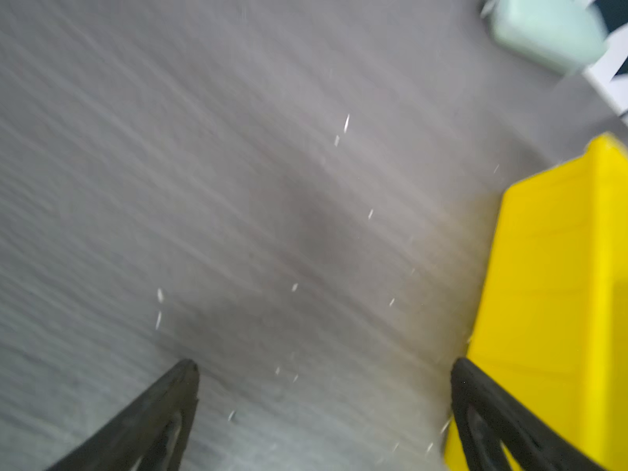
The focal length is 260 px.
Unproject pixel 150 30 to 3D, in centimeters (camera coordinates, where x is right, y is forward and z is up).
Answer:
(-9.8, 15.6, 11.6)

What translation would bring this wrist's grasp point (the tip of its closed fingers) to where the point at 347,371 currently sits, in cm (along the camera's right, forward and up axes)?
(2.0, 6.2, -2.6)

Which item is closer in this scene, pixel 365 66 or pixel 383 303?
pixel 383 303

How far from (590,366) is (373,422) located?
0.110 meters

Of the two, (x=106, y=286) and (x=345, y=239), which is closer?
(x=106, y=286)

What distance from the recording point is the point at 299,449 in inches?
5.47

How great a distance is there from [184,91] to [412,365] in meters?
0.214

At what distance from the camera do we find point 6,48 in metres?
0.128

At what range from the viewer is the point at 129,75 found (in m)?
0.146

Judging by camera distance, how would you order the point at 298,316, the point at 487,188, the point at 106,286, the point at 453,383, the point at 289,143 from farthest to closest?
the point at 487,188 → the point at 289,143 → the point at 298,316 → the point at 106,286 → the point at 453,383

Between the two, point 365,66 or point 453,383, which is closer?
point 453,383

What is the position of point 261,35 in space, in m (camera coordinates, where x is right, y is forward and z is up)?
(-0.037, 0.185, 0.133)

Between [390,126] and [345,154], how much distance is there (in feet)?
0.175

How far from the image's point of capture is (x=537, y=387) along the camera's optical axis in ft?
0.456

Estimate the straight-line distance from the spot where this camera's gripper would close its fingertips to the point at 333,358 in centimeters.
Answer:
6.4

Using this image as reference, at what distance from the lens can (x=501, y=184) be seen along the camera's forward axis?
251 millimetres

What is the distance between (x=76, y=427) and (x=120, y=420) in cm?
7.2

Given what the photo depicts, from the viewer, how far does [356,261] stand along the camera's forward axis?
0.174 metres

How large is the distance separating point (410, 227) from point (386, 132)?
7.3 centimetres

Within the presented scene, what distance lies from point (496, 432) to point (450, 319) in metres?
0.131

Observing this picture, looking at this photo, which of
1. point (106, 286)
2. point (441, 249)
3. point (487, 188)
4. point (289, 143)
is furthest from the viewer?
point (487, 188)

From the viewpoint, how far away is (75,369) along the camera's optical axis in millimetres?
113

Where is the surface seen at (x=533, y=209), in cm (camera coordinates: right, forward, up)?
(17.0, 20.2, 1.9)

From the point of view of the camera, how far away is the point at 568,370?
0.130 meters

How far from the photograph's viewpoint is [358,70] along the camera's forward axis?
0.213m

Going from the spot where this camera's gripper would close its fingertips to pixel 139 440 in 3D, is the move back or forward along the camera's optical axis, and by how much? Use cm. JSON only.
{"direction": "back", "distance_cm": 2.8}

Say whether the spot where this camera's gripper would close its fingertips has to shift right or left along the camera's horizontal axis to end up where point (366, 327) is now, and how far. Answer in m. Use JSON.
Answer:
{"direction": "right", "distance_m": 0.034}
